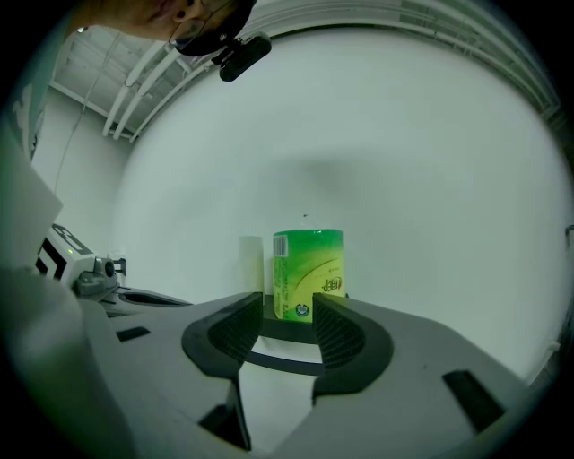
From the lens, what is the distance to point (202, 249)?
282 millimetres

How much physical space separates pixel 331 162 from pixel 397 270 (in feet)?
0.694

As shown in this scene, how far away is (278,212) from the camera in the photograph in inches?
9.51

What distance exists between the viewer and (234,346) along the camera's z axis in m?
0.068

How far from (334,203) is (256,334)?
205 millimetres

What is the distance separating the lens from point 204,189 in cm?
31.4

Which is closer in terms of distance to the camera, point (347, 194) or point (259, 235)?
point (347, 194)

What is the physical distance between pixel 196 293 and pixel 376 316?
34.8 centimetres

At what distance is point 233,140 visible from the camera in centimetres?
31.8

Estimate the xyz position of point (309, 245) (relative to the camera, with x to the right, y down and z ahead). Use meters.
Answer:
(0.024, 0.018, 0.128)

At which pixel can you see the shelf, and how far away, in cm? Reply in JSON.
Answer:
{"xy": [287, 328], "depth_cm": 11.8}

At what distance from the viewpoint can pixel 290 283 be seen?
0.129m

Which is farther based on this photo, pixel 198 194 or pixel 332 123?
pixel 198 194

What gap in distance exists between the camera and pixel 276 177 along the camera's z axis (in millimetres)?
256

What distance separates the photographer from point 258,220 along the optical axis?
251 mm

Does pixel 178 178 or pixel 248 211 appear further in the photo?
pixel 178 178

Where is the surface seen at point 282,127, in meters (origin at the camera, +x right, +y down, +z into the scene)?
(-0.006, -0.231, 0.276)

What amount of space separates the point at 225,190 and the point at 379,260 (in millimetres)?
329

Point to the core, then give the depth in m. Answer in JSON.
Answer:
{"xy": [249, 264], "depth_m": 0.171}

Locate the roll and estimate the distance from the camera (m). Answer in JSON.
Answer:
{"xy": [307, 272], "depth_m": 0.123}
